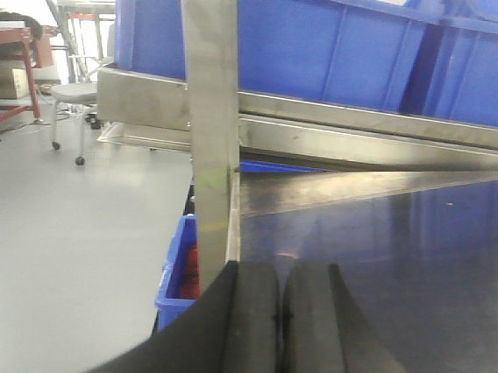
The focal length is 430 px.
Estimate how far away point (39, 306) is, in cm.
151.7
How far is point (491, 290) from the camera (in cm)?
36.2
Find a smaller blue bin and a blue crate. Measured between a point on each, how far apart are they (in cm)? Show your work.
Smaller blue bin: pixel (170, 306), depth ~ 94.8 cm
Blue crate: pixel (495, 76), depth ~ 65.2 cm
Gap across the image ~ 69.7 cm
Depth gap = 94.8 - 65.2 = 29.6 cm
Straight-line distance = sqrt(gap across the image**2 + depth gap**2) = sqrt(69.7**2 + 29.6**2) = 75.7 cm
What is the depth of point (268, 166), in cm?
62.2
